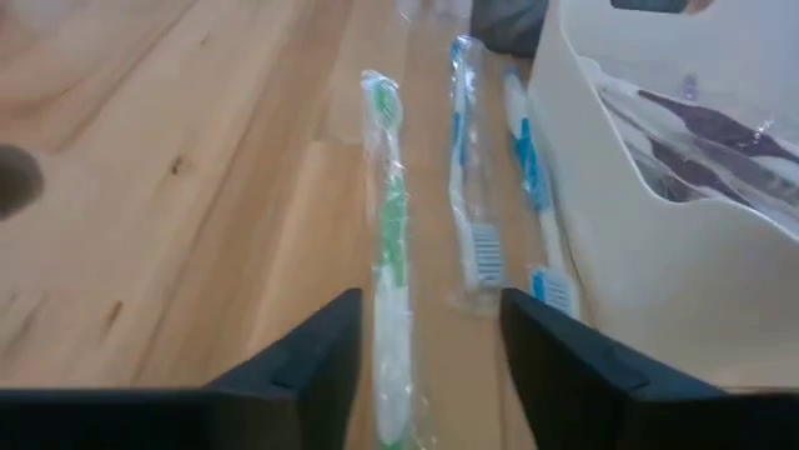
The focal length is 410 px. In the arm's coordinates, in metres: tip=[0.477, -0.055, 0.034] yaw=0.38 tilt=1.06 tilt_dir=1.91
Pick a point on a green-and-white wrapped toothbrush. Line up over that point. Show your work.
Green-and-white wrapped toothbrush: at (388, 250)
Going straight down, the gripper lands at: (423, 361)
Offset right in the image: about -0.013 m
Offset up in the image: about 0.047 m
Image right, in the arm's axes = (cos(yaw), sin(yaw)) = (cos(0.38), sin(0.38)) = (0.929, 0.371)
Image up, in the arm's axes = (-sin(yaw), cos(yaw)) = (-0.371, 0.929)
Move = offset right * image right + offset up * image up = -0.013 * (0.929, 0.371) + 0.047 * (-0.371, 0.929) = (-0.030, 0.039) m
New position = tip + move = (0.477, -0.055) + (-0.030, 0.039) = (0.447, -0.016) m
Length of the move = sqrt((-0.030)^2 + 0.039^2) = 0.049 m
Lined up to begin with (within 0.02 m)? 0.049 >= 0.02, so no
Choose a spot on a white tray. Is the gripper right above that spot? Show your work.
White tray: at (676, 225)
Going straight down, the gripper lands at: (423, 361)
Offset right in the image: about 0.067 m
Offset up in the image: about 0.019 m
Image right, in the arm's axes = (cos(yaw), sin(yaw)) = (cos(0.38), sin(0.38)) = (0.929, 0.371)
Image up, in the arm's axes = (-sin(yaw), cos(yaw)) = (-0.371, 0.929)
Move = offset right * image right + offset up * image up = 0.067 * (0.929, 0.371) + 0.019 * (-0.371, 0.929) = (0.055, 0.043) m
New position = tip + move = (0.477, -0.055) + (0.055, 0.043) = (0.532, -0.012) m
Length of the move = sqrt(0.055^2 + 0.043^2) = 0.070 m
Lined up (within 0.02 m)? 0.070 >= 0.02, so no
